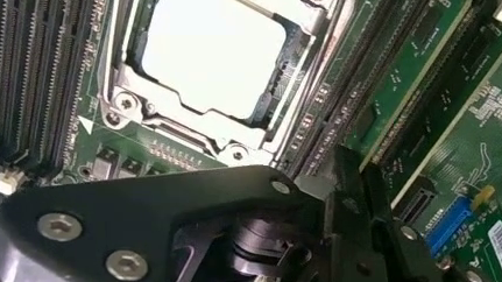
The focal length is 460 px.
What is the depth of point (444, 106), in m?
0.152
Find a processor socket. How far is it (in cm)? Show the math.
Position in the image: (238, 15)
Opposite edges: (123, 26), (331, 57)
Apparent size = sqrt((331 - 123)^2 + (57 - 26)^2) = 210 px
Actual size: about 7.3 cm
Depth = focal length * actual size / apparent size = 460 * 7.3 / 210 = 16.0 cm
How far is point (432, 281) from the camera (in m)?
0.107
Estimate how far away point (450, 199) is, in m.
0.193
